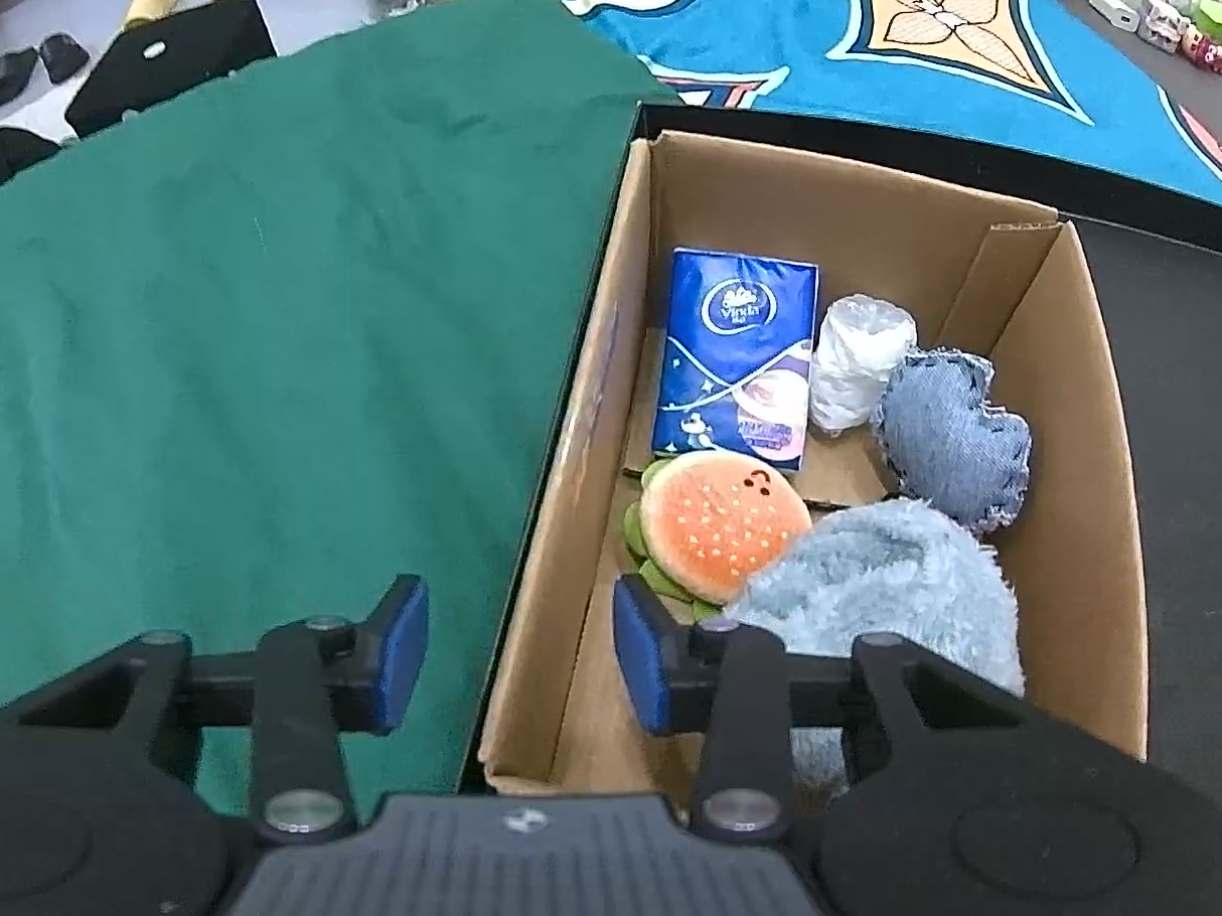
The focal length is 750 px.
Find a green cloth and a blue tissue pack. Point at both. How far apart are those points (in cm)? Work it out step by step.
Green cloth: pixel (182, 346), depth ~ 32.2 cm
Blue tissue pack: pixel (741, 356), depth ~ 22.2 cm
Difference in the image plane ~ 22.4 cm
Depth difference = 32.2 - 22.2 = 10.0 cm
Straight-line distance = sqrt(difference in the image plane**2 + depth difference**2) = sqrt(22.4**2 + 10.0**2) = 24.5 cm
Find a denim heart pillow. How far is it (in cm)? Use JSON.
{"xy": [952, 437], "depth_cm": 19.2}
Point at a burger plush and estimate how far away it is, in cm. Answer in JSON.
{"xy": [721, 522], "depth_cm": 20.7}
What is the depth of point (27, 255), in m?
0.38
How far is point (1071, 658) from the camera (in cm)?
14.2
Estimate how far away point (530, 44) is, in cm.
41.1
